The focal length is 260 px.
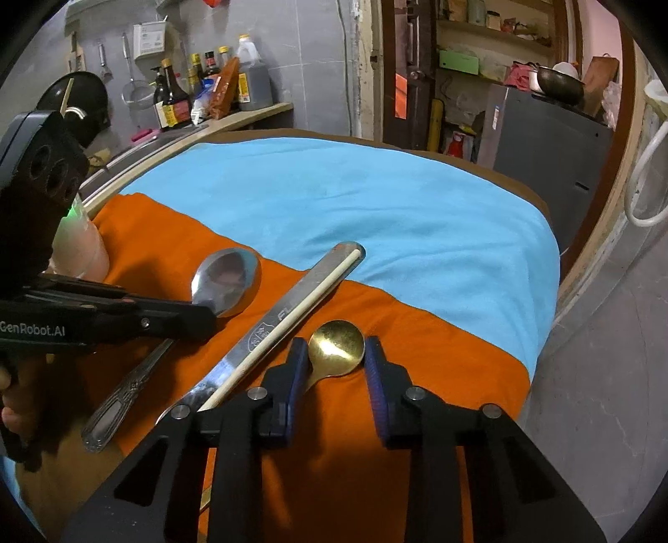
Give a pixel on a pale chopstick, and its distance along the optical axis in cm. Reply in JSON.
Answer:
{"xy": [317, 293], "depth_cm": 13.9}

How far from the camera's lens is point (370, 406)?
0.325 ft

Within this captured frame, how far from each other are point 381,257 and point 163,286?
15.2 cm

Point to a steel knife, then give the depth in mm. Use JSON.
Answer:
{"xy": [292, 309], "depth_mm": 132}

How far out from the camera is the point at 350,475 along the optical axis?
0.269ft

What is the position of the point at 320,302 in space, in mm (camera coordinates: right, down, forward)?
(-6, 13, 141)

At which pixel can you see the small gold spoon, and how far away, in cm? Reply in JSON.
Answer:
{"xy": [336, 351], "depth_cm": 11.6}

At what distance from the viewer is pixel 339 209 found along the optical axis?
184 mm

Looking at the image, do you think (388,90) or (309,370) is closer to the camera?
(309,370)

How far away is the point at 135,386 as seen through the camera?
0.344 feet

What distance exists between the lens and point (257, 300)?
0.14 m

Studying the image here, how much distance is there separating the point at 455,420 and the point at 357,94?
69.1 centimetres

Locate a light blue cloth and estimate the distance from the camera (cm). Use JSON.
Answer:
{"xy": [355, 201], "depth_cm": 18.7}

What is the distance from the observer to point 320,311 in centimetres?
13.7

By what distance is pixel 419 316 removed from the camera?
0.13m

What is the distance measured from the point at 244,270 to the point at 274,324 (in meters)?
0.04

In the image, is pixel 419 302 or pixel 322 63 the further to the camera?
pixel 322 63

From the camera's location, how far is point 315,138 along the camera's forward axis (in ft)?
0.82

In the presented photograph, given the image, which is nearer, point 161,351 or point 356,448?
point 356,448

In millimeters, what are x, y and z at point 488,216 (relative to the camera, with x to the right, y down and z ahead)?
(117, -47, 162)

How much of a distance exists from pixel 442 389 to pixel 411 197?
5.43 inches

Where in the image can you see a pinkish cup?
(79,247)

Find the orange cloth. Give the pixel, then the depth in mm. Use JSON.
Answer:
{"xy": [439, 376], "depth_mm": 108}
